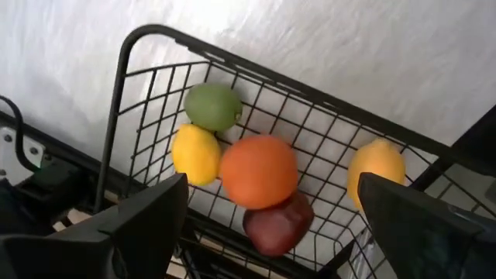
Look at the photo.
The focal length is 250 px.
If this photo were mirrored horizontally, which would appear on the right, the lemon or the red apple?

the lemon

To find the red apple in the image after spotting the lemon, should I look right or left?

right

